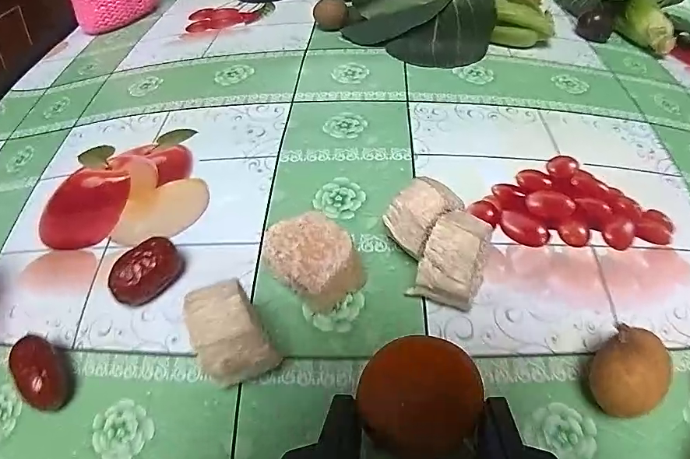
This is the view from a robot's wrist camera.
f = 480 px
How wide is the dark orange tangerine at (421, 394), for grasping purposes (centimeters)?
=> 3.0 centimeters.
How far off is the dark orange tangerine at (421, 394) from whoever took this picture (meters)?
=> 0.106 meters.
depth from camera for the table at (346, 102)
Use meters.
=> 0.225 meters.
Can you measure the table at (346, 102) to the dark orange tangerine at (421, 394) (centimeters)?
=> 17.2 centimeters.
